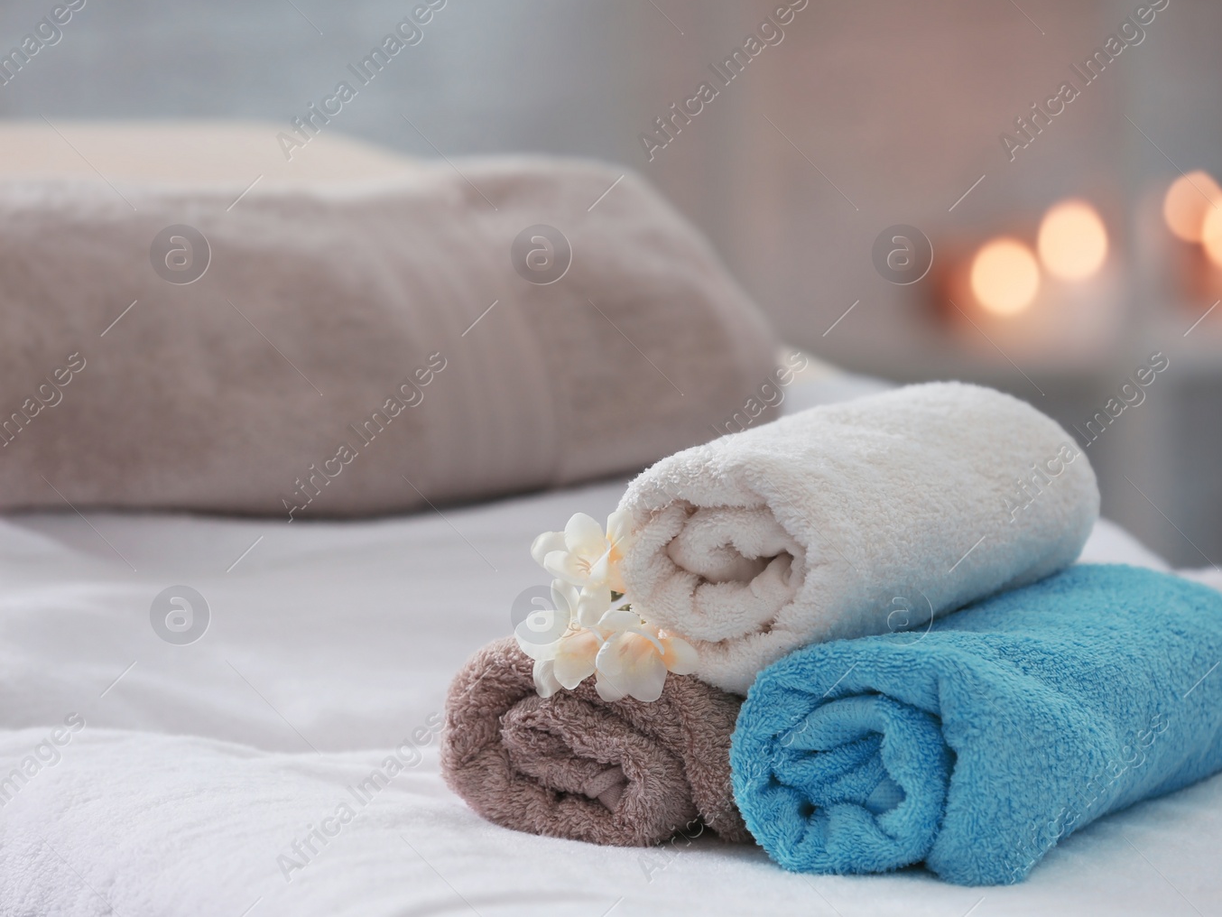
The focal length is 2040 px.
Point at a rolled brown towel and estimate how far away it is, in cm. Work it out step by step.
Position in the image: (588, 755)
Opposite edges: (444, 729), (729, 782)
Size in pixels = √((729 - 444)² + (782 - 729)²) = 290 px
Actual size ≈ 13.9 cm
Distance = focal length · actual size / size in pixels = 2040 · 13.9 / 290 = 97.8 cm
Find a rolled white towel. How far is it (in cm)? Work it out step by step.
Position in the image: (851, 522)
Opposite edges: (625, 578), (1089, 466)
Size in pixels = √((1089 - 625)² + (578 - 466)²) = 477 px
Actual size ≈ 22.2 cm
Distance = focal length · actual size / size in pixels = 2040 · 22.2 / 477 = 94.9 cm
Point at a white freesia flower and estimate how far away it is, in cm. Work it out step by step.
Position in the image: (596, 618)
Opposite edges: (560, 532), (639, 699)
Size in pixels = √((639 - 560)² + (699 - 532)²) = 185 px
Actual size ≈ 8.6 cm
Distance = focal length · actual size / size in pixels = 2040 · 8.6 / 185 = 94.8 cm
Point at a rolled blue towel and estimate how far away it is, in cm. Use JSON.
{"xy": [1001, 726], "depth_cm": 88.4}
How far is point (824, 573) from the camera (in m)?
0.92
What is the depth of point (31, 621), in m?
1.24
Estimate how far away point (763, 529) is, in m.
0.93
